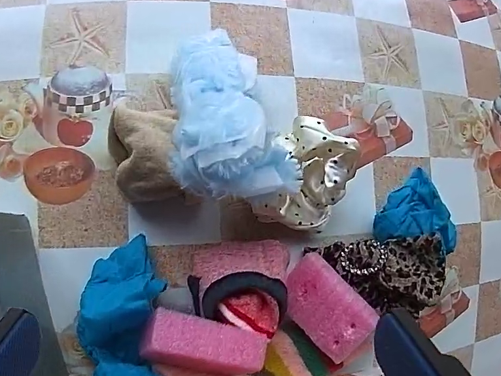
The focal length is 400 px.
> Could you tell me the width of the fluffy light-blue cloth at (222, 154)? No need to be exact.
0.05 m
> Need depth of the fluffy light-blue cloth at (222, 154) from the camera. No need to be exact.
0.19 m
